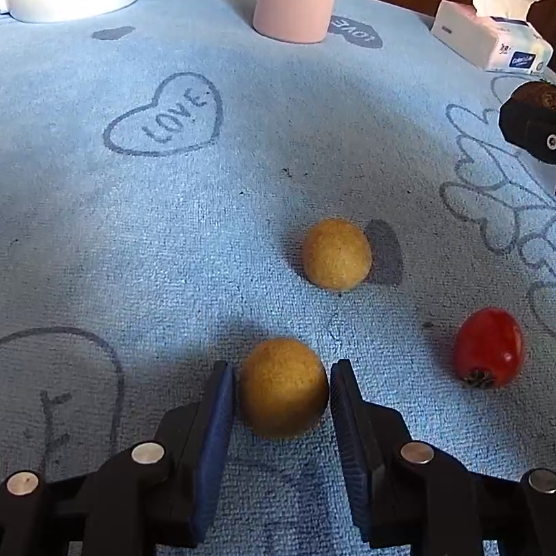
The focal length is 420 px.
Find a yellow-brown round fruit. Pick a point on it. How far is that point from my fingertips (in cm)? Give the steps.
Where the fingertips would meet: at (281, 374), depth ≈ 13.1 cm
Yellow-brown round fruit: at (284, 383), depth ≈ 10.9 cm
Forward = object depth - fingertip depth = 10.9 - 13.1 = -2.2 cm
Right of the fingertips ≈ 0.1 cm
Down from the fingertips ≈ -0.3 cm
Distance = √(forward² + right² + down²) = √((-2.2)² + 0.1² + (-0.3)²) = 2.2 cm
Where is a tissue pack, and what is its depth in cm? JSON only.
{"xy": [490, 32], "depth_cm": 34.4}
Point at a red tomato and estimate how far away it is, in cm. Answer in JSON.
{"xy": [486, 358], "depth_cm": 12.9}
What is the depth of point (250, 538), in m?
0.10
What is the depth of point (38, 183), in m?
0.16
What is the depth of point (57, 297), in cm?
13.2
